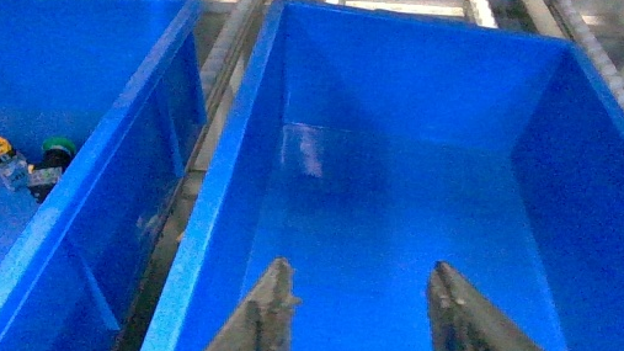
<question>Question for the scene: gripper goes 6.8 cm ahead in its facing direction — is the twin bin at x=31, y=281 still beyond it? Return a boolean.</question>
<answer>True</answer>
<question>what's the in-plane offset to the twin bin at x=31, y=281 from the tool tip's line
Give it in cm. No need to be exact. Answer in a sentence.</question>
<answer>For the TCP to aim directly at the twin bin at x=31, y=281, the required in-plane correction is 17 cm to the left and 13 cm down.</answer>
